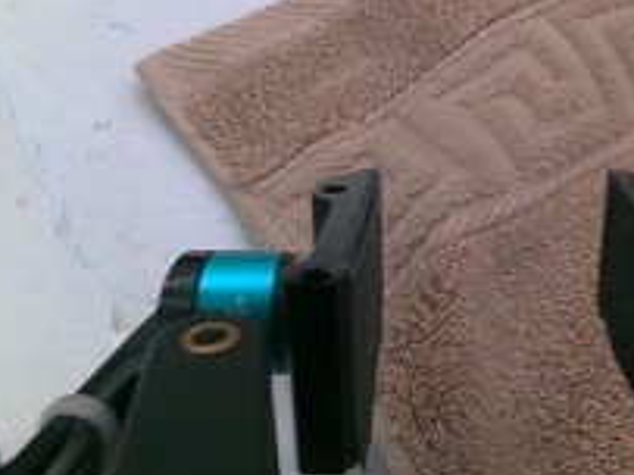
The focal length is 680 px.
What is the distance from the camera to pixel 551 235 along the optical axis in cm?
15.3

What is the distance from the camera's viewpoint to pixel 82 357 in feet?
0.51

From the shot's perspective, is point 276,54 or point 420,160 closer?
point 420,160

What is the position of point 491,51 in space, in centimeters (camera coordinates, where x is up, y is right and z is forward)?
(5.1, 4.8, 18.0)

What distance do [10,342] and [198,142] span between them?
61mm

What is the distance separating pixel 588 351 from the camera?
0.457 ft

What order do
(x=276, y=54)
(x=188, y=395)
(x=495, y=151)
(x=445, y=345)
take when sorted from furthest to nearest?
(x=276, y=54)
(x=495, y=151)
(x=445, y=345)
(x=188, y=395)

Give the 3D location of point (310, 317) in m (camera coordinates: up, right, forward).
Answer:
(-0.009, 0.000, 0.075)

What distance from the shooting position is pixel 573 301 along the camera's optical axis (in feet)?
0.47

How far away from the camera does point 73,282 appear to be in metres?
0.16

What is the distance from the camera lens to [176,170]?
174mm

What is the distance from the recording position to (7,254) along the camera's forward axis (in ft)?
0.55

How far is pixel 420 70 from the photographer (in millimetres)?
179

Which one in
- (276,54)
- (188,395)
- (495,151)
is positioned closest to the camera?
(188,395)

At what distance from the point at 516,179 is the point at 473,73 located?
1.38 inches

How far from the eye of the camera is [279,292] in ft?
0.27

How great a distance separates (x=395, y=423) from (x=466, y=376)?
0.02 m

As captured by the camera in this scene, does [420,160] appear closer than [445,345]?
No

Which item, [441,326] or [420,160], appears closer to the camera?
[441,326]

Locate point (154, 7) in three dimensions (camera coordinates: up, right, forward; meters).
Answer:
(0.067, -0.046, 0.202)

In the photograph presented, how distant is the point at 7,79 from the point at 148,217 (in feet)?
0.20

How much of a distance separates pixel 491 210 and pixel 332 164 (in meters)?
0.04
